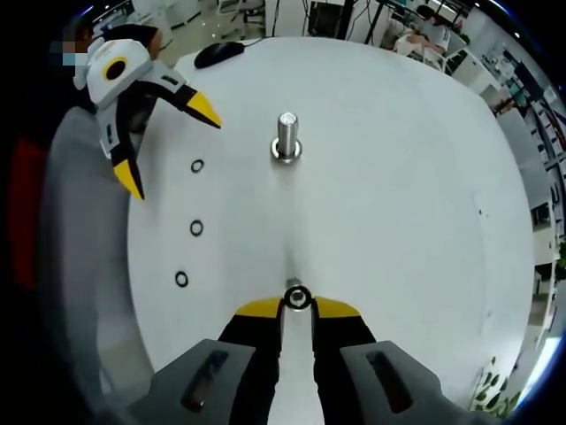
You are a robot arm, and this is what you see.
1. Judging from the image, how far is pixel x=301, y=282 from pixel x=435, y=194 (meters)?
0.233 m
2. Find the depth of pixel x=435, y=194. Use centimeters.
21.9 cm
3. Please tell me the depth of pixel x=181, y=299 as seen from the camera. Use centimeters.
17.6 cm
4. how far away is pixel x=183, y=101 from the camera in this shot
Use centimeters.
14.9 cm
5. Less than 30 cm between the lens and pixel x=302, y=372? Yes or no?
yes
